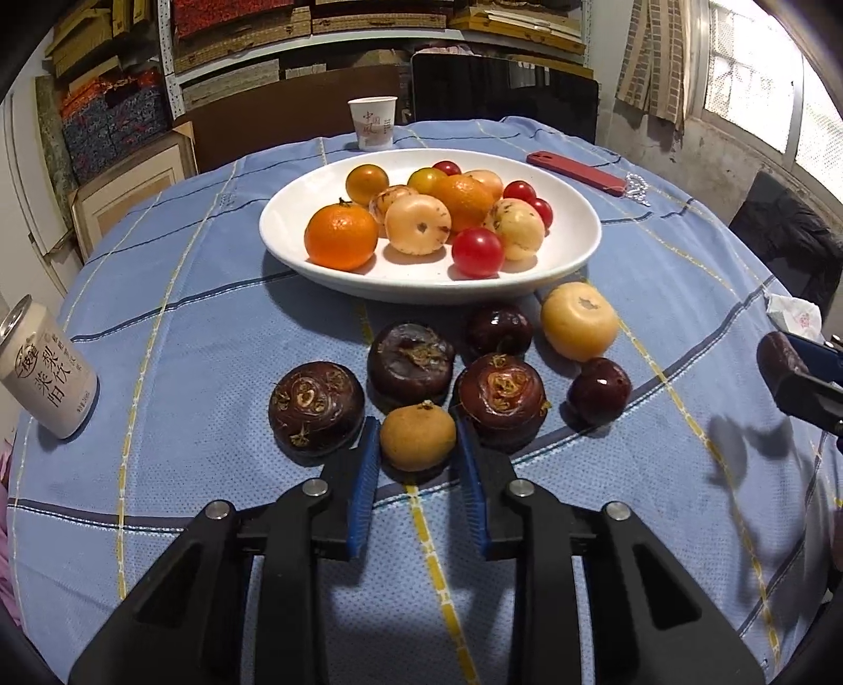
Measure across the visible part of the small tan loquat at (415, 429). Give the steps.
Physical size ≈ 2.5 cm
Endpoints: (409, 406), (428, 470)
Size in the image = sqrt((428 - 409)^2 + (470 - 406)^2) = 67 px
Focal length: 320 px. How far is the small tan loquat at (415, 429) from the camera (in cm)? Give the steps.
Distance = focal length * physical size / size in the image = 320 * 2.5 / 67 = 11.9 cm
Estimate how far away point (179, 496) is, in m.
0.111
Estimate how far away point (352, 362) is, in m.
0.162
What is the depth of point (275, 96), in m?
0.842
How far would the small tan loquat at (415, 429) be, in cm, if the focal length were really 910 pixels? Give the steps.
Distance = focal length * physical size / size in the image = 910 * 2.5 / 67 = 34.0 cm
